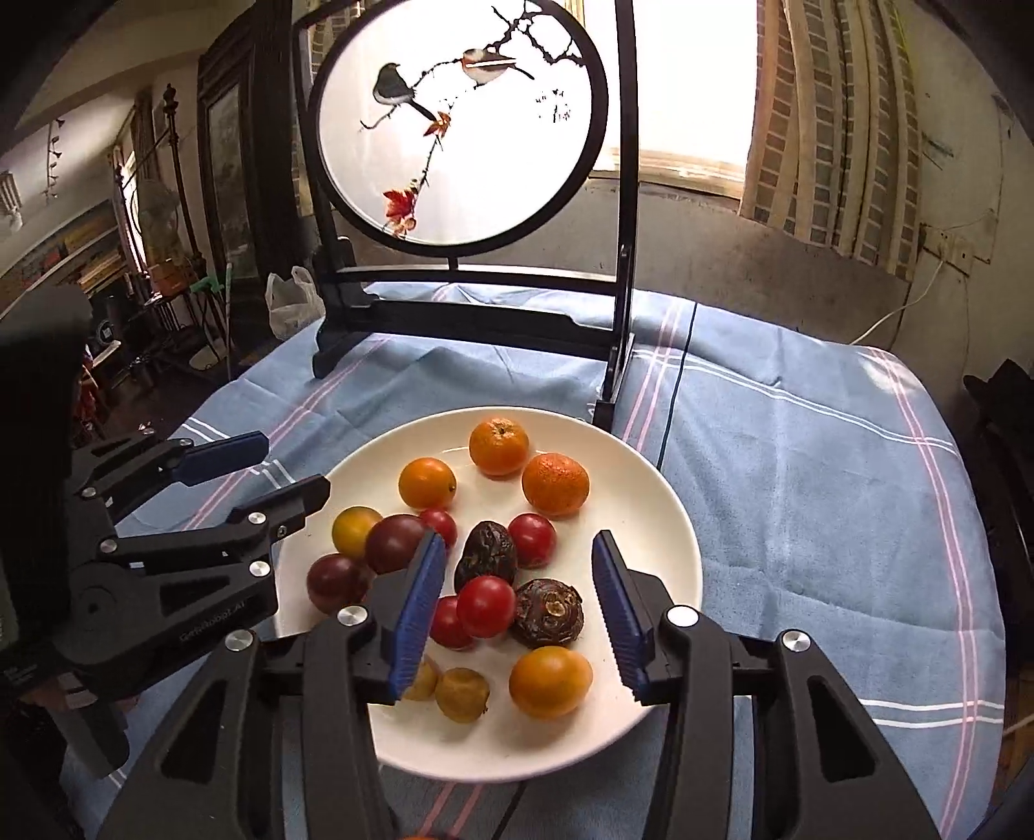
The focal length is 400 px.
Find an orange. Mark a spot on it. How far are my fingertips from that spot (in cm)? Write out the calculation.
Where the fingertips would meet: at (523, 549), depth: about 12.9 cm
Orange: at (554, 483), depth: about 24.8 cm
Forward = object depth - fingertip depth = 24.8 - 12.9 = 11.9 cm
Right of the fingertips: about 2.1 cm
Down from the fingertips: about -1.0 cm
Total distance = sqrt(forward^2 + right^2 + down^2) = sqrt(11.9^2 + 2.1^2 + (-1.0)^2) = 12.1 cm
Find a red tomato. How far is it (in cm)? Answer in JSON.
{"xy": [486, 605], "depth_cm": 17.1}
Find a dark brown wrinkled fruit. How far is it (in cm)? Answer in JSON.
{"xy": [490, 552], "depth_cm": 20.6}
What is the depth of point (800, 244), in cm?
69.0
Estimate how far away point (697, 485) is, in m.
0.285
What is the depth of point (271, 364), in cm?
44.7
